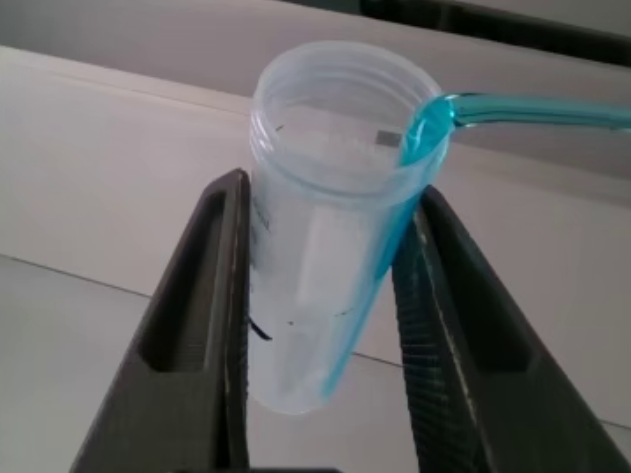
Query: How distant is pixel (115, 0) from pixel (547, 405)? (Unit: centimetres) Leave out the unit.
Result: 117.0
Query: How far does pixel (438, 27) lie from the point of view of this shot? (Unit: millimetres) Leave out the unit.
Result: 1431
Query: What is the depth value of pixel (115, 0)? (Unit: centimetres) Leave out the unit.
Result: 105.7
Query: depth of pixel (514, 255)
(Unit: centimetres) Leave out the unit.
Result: 88.7
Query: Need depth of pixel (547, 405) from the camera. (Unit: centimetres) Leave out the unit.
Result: 7.7
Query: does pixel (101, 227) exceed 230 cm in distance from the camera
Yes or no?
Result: no
